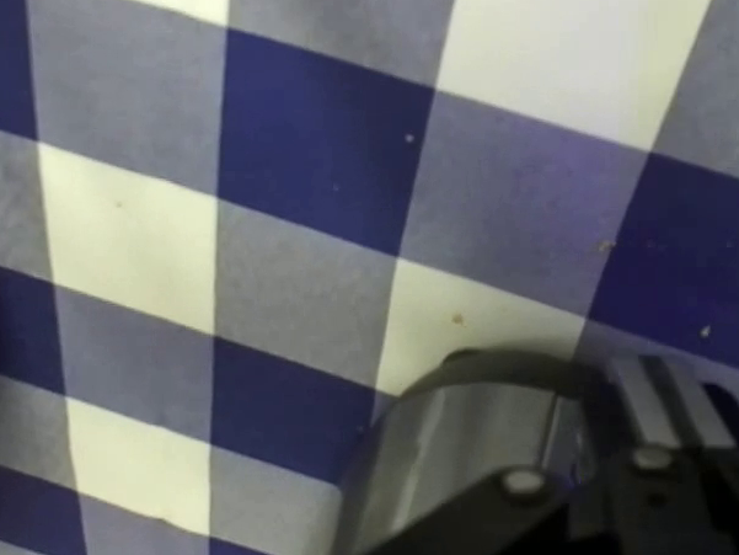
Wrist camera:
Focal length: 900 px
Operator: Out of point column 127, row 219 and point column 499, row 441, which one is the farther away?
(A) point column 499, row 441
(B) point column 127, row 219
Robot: (B) point column 127, row 219
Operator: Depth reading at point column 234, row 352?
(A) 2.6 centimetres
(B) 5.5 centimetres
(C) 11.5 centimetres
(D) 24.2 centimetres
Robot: (D) 24.2 centimetres
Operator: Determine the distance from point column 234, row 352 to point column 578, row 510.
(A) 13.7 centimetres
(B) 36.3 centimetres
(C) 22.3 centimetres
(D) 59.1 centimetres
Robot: (A) 13.7 centimetres
